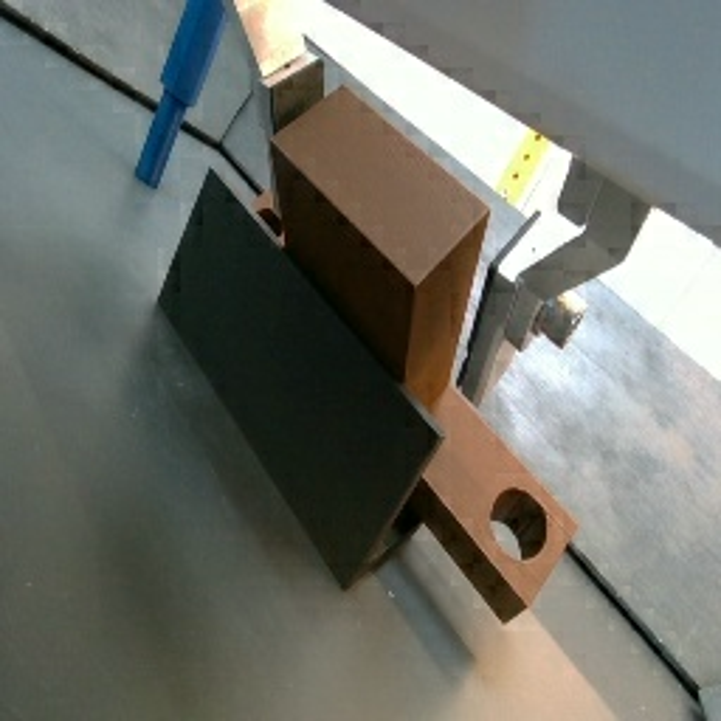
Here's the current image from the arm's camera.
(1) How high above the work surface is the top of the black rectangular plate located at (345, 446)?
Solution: 4.6 centimetres
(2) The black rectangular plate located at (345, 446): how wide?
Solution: 5.1 centimetres
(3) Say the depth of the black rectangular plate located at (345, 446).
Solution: 13.9 centimetres
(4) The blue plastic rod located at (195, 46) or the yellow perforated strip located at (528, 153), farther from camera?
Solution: the yellow perforated strip
